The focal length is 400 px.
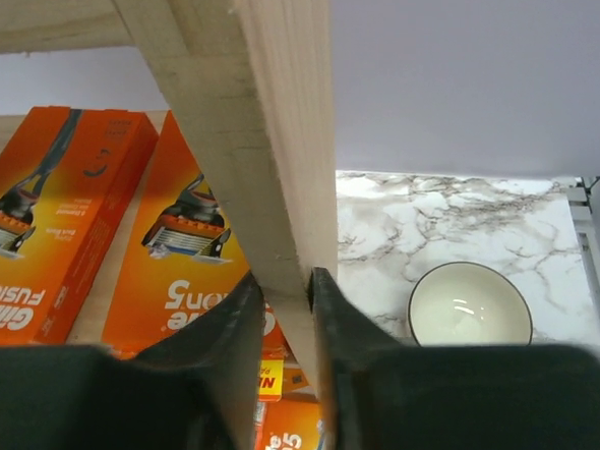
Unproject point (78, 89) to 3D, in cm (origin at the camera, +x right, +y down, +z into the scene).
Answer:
(-27.4, -16.8, 49.3)

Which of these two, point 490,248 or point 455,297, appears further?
point 490,248

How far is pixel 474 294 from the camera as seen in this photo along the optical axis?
16.17 inches

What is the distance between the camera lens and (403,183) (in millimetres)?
532

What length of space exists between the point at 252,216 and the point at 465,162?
1.607ft

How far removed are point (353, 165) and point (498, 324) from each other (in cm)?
26.8

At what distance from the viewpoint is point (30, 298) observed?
0.762 ft

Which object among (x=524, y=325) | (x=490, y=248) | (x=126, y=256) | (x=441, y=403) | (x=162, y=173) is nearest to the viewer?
(x=441, y=403)

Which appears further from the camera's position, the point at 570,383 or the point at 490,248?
the point at 490,248

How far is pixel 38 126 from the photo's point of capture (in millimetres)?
309

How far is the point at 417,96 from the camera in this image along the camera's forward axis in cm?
44.2

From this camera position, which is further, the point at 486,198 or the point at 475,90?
the point at 486,198

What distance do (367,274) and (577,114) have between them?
292 millimetres

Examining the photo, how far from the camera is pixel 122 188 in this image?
28.0 centimetres

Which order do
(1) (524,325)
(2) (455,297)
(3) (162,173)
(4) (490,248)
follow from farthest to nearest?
(4) (490,248), (2) (455,297), (1) (524,325), (3) (162,173)

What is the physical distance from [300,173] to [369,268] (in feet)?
1.269

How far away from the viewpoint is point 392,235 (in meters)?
0.496

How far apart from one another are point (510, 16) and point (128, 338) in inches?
15.77

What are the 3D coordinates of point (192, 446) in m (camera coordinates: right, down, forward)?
(-0.017, 0.035, 0.063)

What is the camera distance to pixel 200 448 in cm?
6.6

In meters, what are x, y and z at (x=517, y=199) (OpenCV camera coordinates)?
(0.277, -0.033, 0.503)

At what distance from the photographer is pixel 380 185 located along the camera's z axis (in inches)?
21.06

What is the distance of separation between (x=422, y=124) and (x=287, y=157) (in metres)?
0.431
